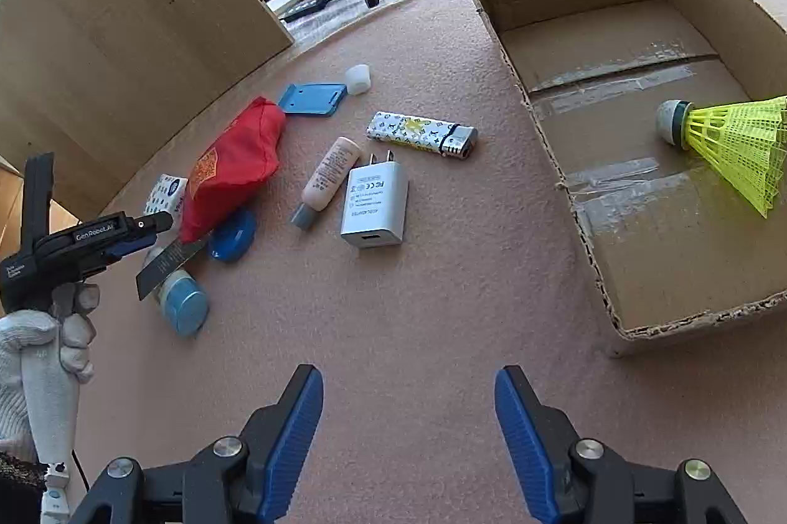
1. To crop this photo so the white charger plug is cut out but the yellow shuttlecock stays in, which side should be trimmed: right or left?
Left
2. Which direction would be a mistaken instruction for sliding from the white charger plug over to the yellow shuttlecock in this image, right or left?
Left
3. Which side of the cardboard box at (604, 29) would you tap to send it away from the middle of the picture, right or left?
Left
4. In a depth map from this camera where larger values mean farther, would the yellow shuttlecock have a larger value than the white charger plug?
No
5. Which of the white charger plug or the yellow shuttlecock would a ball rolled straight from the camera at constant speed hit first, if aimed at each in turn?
The yellow shuttlecock
